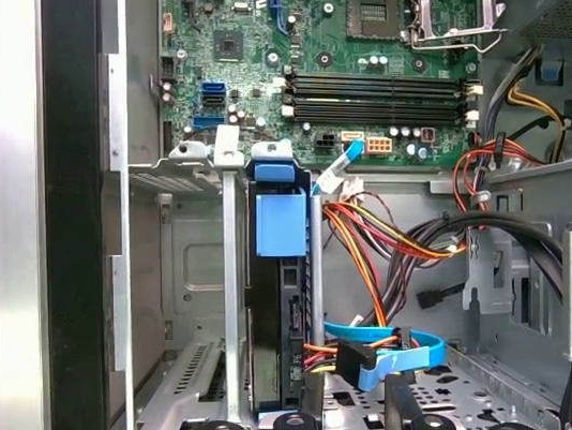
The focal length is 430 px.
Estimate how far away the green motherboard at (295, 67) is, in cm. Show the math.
Real size ~ 23.9 cm
Edges: (162, 67), (476, 67)
Apparent size = 476 - 162 = 314 px
Depth = focal length * real size / apparent size = 430 * 23.9 / 314 = 32.7 cm
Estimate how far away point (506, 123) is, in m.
0.353
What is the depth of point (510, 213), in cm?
27.1
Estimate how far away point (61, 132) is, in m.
0.151
